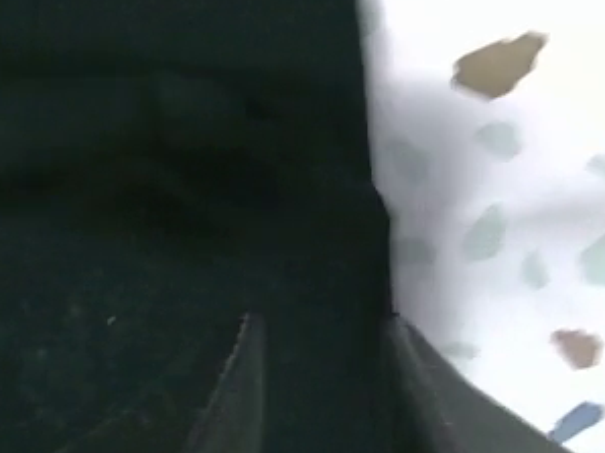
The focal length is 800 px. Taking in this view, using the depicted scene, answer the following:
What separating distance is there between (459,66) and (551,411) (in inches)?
3.25

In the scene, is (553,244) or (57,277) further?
(57,277)

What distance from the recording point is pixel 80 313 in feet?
0.662

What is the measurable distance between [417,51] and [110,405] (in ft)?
0.391

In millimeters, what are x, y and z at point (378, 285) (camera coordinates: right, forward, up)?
(18, 183, -14)

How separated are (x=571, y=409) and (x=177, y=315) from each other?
0.096 metres

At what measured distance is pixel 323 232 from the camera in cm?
18.1

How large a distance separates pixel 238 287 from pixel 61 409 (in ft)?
0.214

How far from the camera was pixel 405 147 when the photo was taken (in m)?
0.174

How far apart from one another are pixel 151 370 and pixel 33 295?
3.5cm

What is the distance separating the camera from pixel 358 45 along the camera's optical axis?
168 millimetres

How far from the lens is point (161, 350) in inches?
7.90

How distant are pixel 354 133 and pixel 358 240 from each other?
25 mm

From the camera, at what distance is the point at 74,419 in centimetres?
21.3

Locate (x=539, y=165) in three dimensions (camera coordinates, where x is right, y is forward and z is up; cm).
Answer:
(5.0, 16.6, 1.3)

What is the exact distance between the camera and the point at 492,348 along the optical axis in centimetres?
18.3

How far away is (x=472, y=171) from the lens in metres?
0.171

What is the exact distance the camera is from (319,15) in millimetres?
166

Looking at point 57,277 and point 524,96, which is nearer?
point 524,96

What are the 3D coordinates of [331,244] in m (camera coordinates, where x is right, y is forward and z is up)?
(0.007, 0.182, -0.004)

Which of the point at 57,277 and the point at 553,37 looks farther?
the point at 57,277
